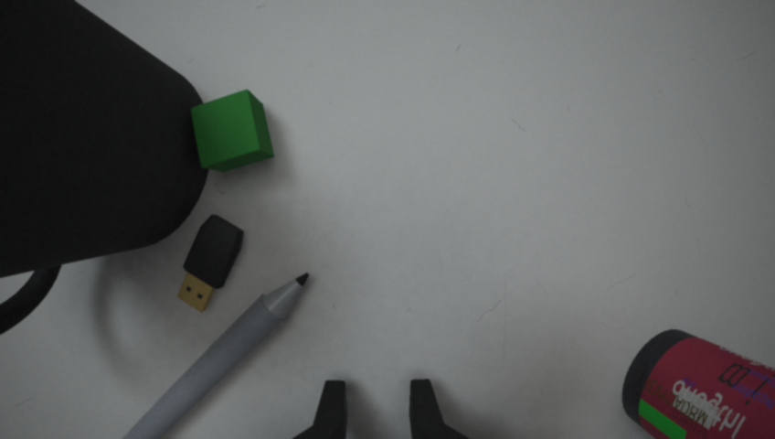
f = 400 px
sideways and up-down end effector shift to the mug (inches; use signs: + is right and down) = (-2, -4)
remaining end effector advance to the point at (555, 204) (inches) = 1
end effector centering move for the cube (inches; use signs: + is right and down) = (-2, -4)
